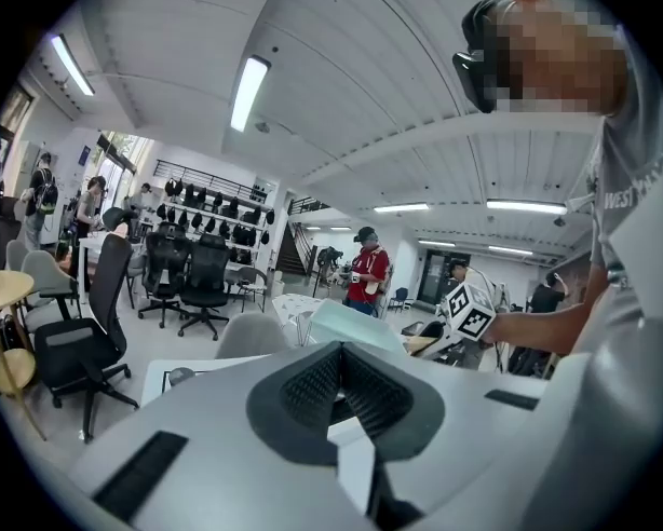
The estimated depth of the surface at (456, 248) from the camera is 4.39 m.
The estimated depth of the surface at (191, 196) from the camera is 2.04 m.
The estimated depth of the surface at (354, 189) from the camera is 3.55 m.
The estimated depth of the surface at (220, 231) from the camera is 2.40 m.
The estimated depth of the surface at (316, 148) from the camera is 2.34 m.
